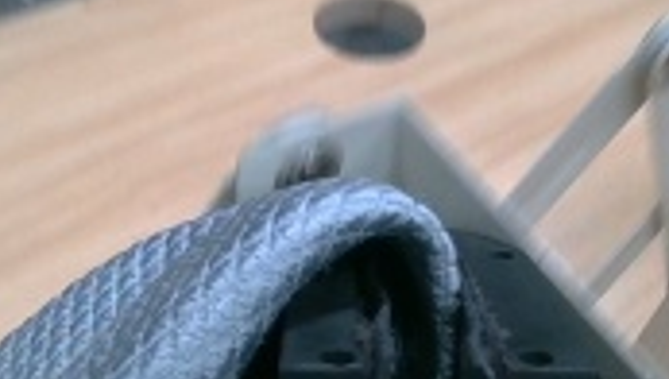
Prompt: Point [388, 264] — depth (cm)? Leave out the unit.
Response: 9.7

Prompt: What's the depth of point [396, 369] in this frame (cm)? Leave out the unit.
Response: 9.5

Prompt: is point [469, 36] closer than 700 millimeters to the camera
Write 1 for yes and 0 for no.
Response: 1

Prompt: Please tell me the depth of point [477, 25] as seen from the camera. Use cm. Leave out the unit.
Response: 38.2

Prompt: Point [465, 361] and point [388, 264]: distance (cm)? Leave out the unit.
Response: 1.5

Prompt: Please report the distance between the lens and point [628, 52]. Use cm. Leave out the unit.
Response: 37.8

